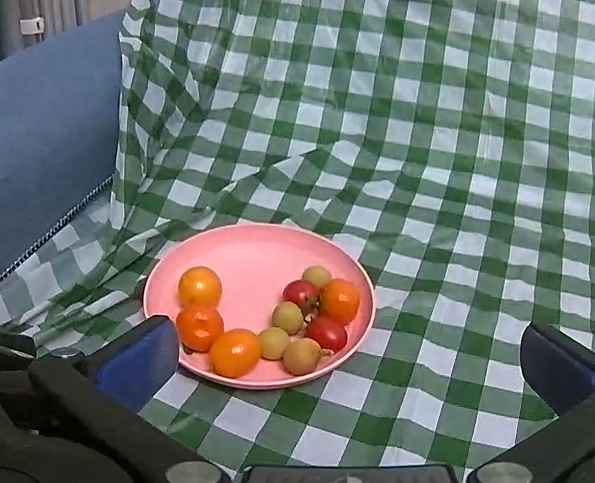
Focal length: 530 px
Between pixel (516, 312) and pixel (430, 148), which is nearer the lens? pixel (516, 312)
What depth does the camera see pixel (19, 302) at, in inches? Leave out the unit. 16.0
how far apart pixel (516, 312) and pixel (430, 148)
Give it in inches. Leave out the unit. 11.0
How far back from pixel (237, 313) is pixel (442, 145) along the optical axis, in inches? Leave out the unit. 8.0
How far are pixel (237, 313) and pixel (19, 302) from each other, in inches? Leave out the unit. 7.6
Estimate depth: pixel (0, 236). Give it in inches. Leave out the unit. 16.3
